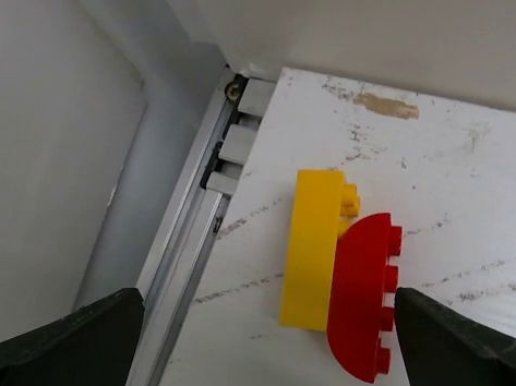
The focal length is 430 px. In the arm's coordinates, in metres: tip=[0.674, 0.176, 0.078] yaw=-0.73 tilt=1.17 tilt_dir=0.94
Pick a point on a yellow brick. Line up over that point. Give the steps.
Yellow brick: pixel (325, 197)
Spot straight below the gripper: (278, 304)
Gap right in the picture ≈ 0.020 m
Gap up in the picture ≈ 0.042 m
Picture right, in the arm's axes = (cos(yaw), sin(yaw)) = (cos(-0.73), sin(-0.73)) = (0.745, -0.667)
Picture up, in the arm's axes = (-sin(yaw), cos(yaw)) = (0.667, 0.745)
Move = gap right × picture right + gap up × picture up = 0.020 × (0.745, -0.667) + 0.042 × (0.667, 0.745) = (0.043, 0.018) m
Target = tip + move = (0.674, 0.176) + (0.043, 0.018) = (0.717, 0.194) m
Distance to move = √(0.043² + 0.018²) = 0.047 m
Lined up to begin with (within 0.02 m)? 0.047 ≥ 0.02, so no
